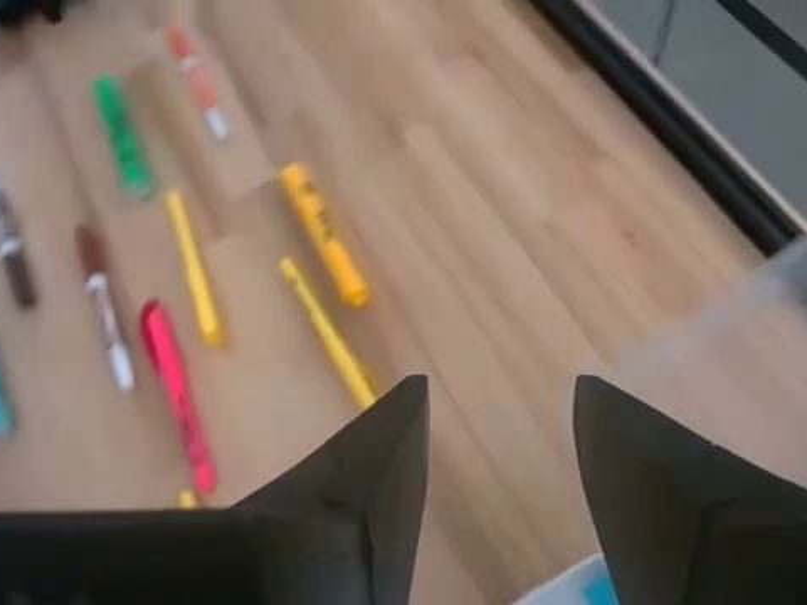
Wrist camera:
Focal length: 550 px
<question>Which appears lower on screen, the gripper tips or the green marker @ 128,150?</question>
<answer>The gripper tips.</answer>
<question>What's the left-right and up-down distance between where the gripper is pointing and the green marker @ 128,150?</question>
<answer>26.5 centimeters left and 2.1 centimeters up.</answer>
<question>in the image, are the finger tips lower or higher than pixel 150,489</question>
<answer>Higher.</answer>
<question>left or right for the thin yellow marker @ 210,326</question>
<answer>Left.</answer>
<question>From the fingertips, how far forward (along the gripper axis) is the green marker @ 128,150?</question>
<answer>34.1 centimeters.</answer>
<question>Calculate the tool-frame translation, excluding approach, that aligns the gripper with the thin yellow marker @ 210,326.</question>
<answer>17.2 centimeters left and 8.3 centimeters down.</answer>
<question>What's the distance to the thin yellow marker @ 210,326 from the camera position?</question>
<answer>35.9 centimeters.</answer>
